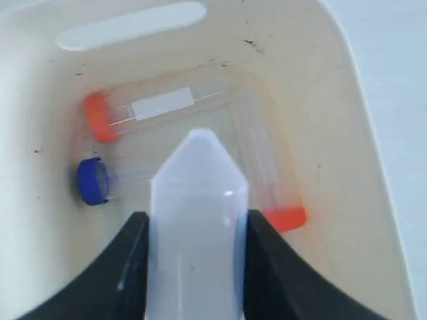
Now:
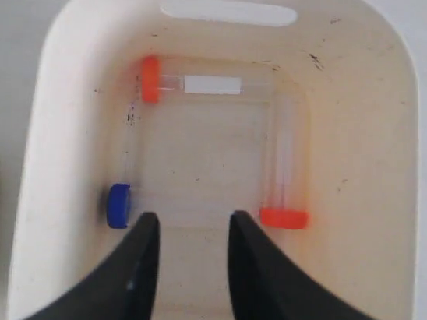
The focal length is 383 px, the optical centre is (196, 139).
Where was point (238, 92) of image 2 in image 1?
[192, 102]
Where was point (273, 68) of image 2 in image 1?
[223, 65]
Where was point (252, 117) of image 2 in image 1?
[217, 122]
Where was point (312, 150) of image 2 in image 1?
[289, 138]
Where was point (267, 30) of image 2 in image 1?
[187, 31]
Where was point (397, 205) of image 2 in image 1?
[376, 180]
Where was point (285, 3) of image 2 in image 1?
out of view
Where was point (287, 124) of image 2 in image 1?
[256, 119]
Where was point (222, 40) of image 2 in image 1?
[149, 56]
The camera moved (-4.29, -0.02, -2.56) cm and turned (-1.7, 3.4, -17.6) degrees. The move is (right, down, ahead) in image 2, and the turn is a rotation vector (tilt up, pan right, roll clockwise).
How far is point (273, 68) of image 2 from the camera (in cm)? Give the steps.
In image 1: (223, 65)
Lens distortion: small
With the camera's turn undone = (223, 65) rotated by (1.7, -3.4, 17.6) degrees = (224, 62)
Parallax in x = 224 − 273 = -49 px
Pixels from centre = 224 − 196 = 28 px
Depth = (focal length × move right − pixels from centre × move ahead) / parallax = (383 × (-4.29) − 28 × (-2.56)) / (-49) = (-1643.07 − (-71.68)) / (-49) = -1571.39 / (-49) = 32.1 cm
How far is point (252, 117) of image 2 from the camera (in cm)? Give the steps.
In image 1: (217, 122)
Lens distortion: small
With the camera's turn undone = (217, 122) rotated by (1.7, -3.4, 17.6) degrees = (201, 114)
Parallax in x = 201 − 252 = -51 px
Pixels from centre = 201 − 196 = 5 px
Depth = (focal length × move right − pixels from centre × move ahead) / parallax = (383 × (-4.29) − 5 × (-2.56)) / (-51) = (-1643.07 − (-12.8)) / (-51) = -1630.27 / (-51) = 32.0 cm
